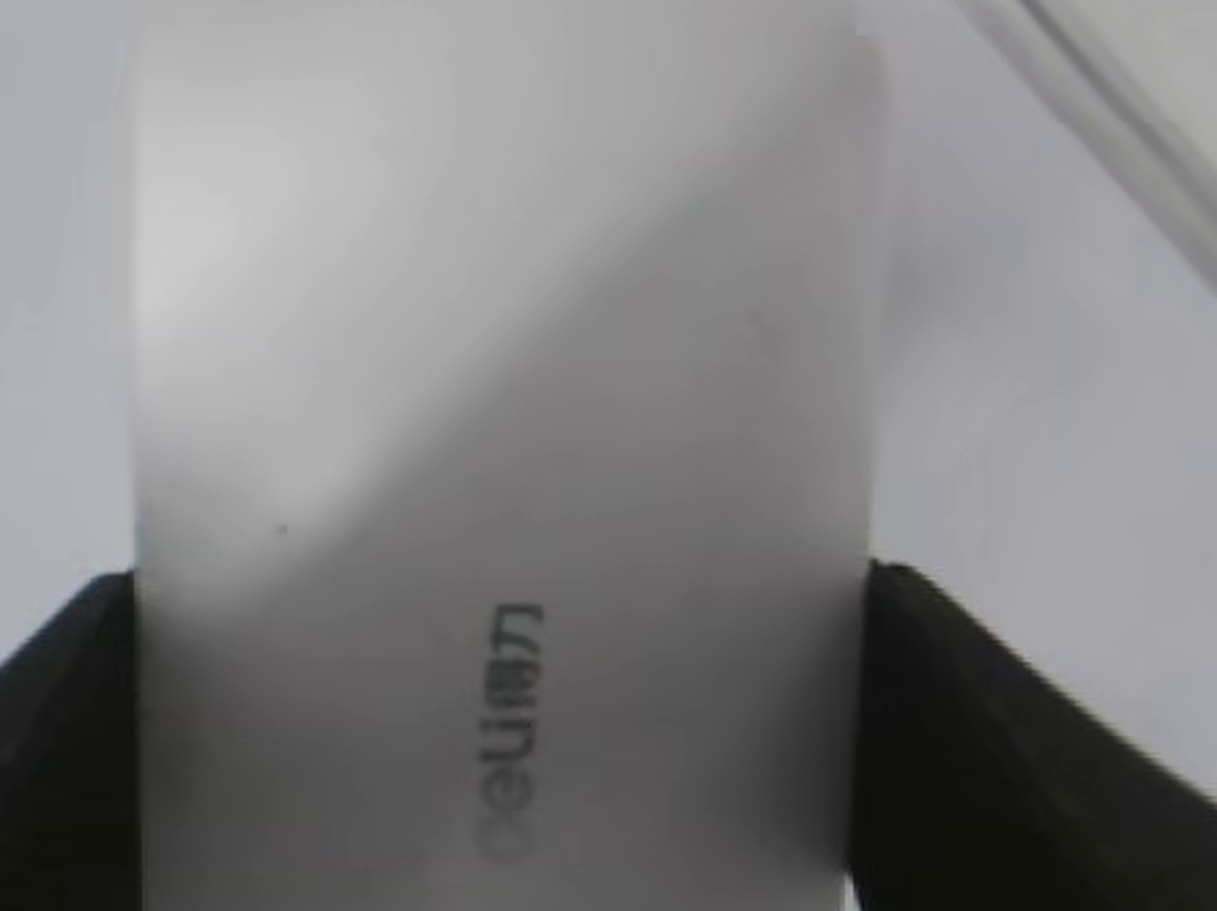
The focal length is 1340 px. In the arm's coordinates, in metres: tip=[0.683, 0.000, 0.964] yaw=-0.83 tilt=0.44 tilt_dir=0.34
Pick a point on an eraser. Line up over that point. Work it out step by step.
Eraser: pixel (499, 592)
Going straight down, the gripper lands at: (499, 661)
Error right in the image ≈ -0.003 m
Error up in the image ≈ 0.010 m
Image right, in the arm's axes = (cos(yaw), sin(yaw)) = (cos(-0.83), sin(-0.83)) = (0.675, -0.738)
Image up, in the arm's axes = (-sin(yaw), cos(yaw)) = (0.738, 0.675)
Move = error right × image right + error up × image up = -0.003 × (0.675, -0.738) + 0.010 × (0.738, 0.675) = (0.005, 0.009) m
Goal = tip + move = (0.683, 0.000) + (0.005, 0.009) = (0.688, 0.009) m
Length of the move = √(0.005² + 0.009²) = 0.010 m
Lined up already (within 0.02 m)? 0.010 < 0.02, so yes
